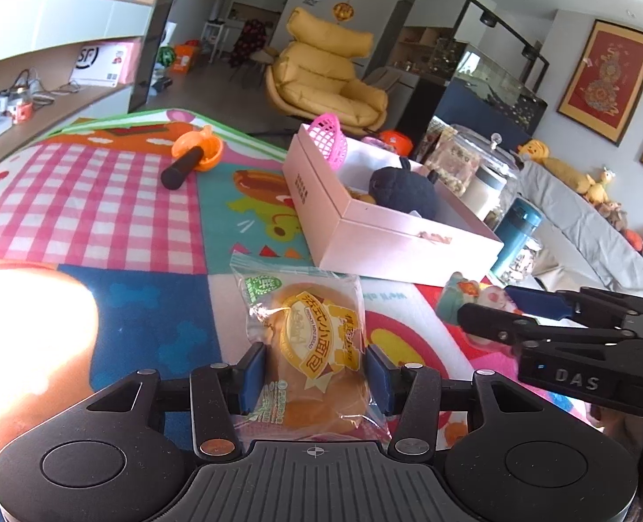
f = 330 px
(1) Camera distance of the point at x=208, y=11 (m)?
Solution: 3.71 metres
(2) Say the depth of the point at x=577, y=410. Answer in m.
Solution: 0.25 metres
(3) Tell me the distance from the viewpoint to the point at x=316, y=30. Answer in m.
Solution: 1.92 metres
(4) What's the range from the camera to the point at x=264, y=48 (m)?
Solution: 3.30 metres
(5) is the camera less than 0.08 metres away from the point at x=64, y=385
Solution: no
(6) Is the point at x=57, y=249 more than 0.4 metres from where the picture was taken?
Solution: no
